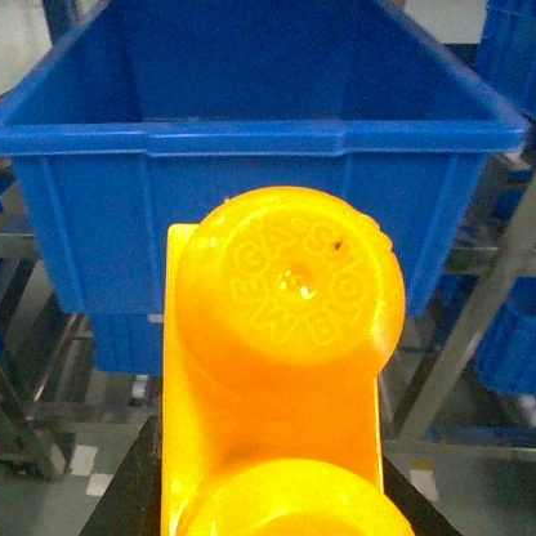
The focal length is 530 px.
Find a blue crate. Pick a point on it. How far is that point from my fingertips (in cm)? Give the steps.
Where the fingertips would meet: at (247, 443), depth ≈ 10.0 cm
Blue crate: at (169, 108), depth ≈ 78.5 cm
Ahead = object depth - fingertip depth = 78.5 - 10.0 = 68.5 cm
Right of the fingertips ≈ -5.7 cm
Down from the fingertips ≈ -34.5 cm
Total distance = √(ahead² + right² + down²) = √(68.5² + (-5.7)² + (-34.5)²) = 76.9 cm
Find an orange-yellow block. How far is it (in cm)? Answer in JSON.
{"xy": [286, 299], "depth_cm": 6.1}
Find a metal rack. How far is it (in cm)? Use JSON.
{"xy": [507, 260], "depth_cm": 55.8}
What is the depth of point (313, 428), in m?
0.071
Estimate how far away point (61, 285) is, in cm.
44.3
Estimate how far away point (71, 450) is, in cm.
117.8
